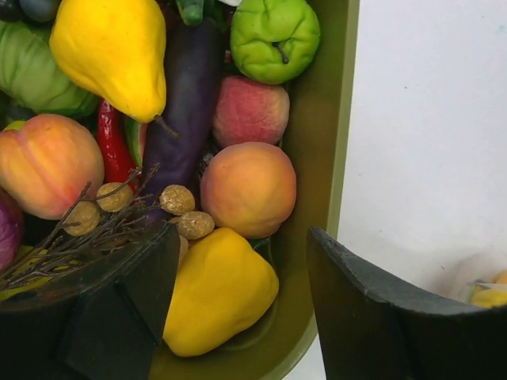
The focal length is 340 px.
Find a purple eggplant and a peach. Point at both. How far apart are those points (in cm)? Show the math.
Purple eggplant: pixel (194, 49), depth ≈ 24.4 cm
Peach: pixel (43, 157), depth ≈ 22.3 cm
Difference across the image ≈ 12.4 cm
Depth difference = 24.4 − 22.3 = 2.1 cm
Straight-line distance = √(difference across the image² + depth difference²) = √(12.4² + 2.1²) = 12.6 cm
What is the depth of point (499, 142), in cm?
43.7
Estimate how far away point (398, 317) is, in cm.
5.1
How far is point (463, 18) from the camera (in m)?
0.441
